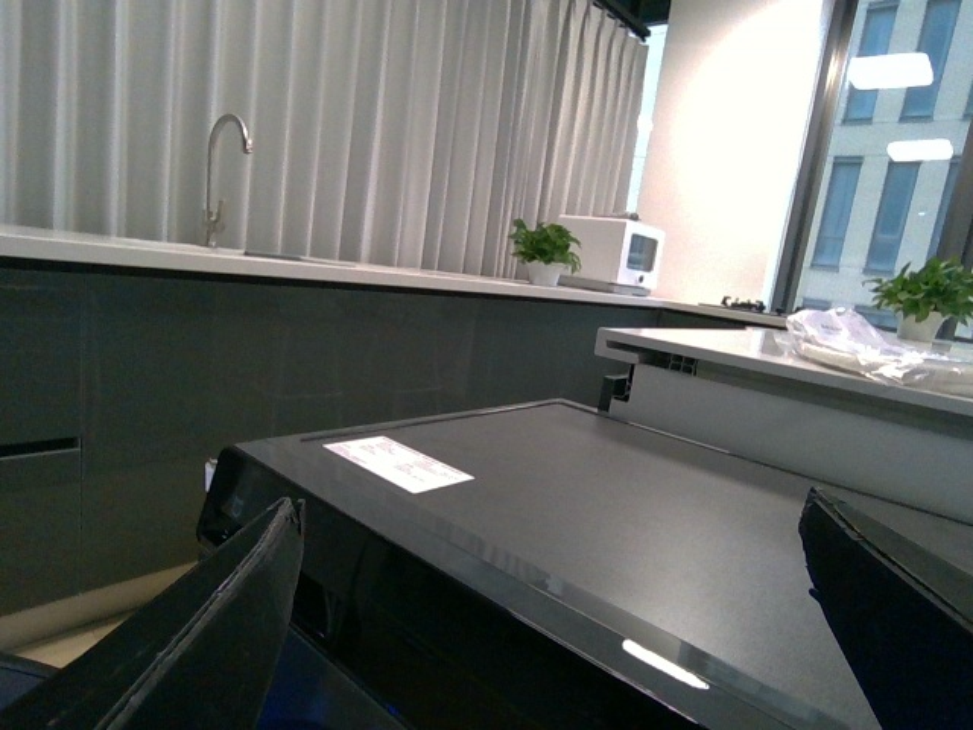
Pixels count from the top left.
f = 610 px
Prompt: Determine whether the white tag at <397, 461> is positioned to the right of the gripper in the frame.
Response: No

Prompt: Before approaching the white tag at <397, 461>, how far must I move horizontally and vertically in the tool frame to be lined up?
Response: 3.4 in left, 10.2 in down

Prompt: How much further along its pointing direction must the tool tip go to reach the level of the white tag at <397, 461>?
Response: 13.3 in

